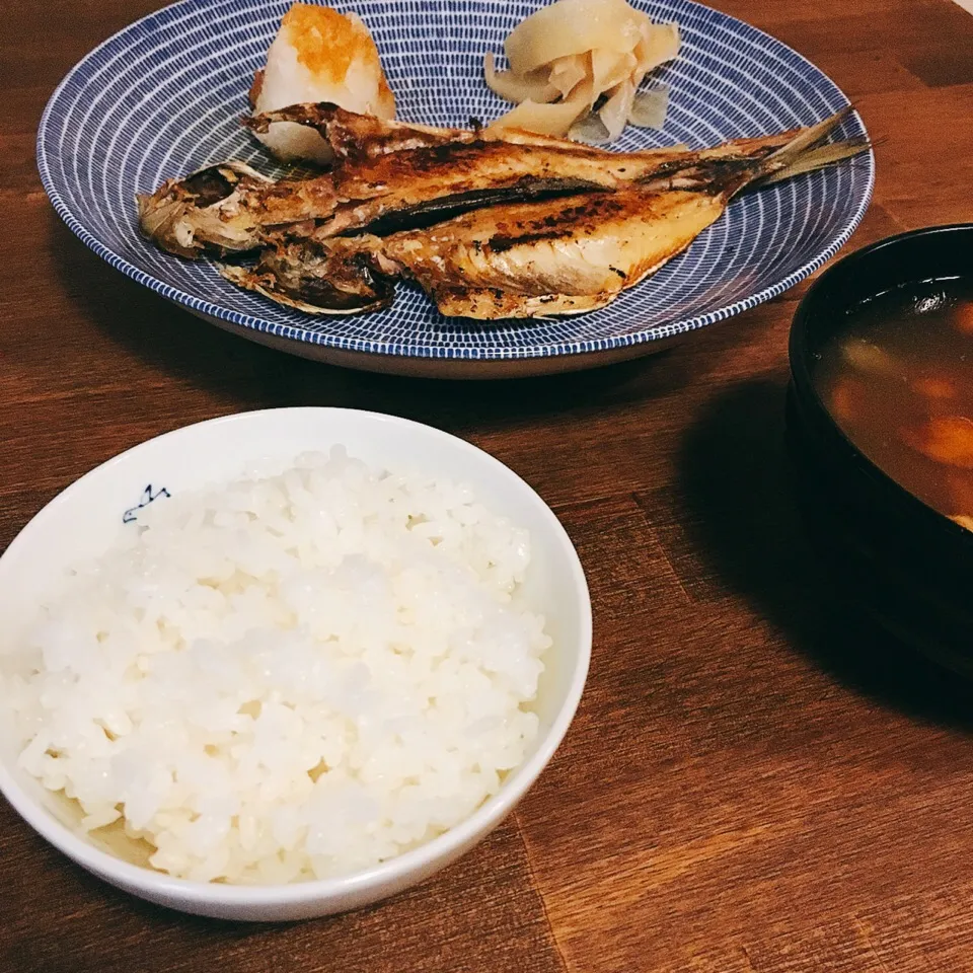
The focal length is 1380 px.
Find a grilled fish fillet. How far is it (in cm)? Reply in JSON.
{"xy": [401, 180], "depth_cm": 38.3}
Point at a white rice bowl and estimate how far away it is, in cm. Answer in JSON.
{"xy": [287, 671], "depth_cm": 26.1}
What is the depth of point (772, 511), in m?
0.329
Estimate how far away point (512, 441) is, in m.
0.340
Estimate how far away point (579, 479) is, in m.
0.333
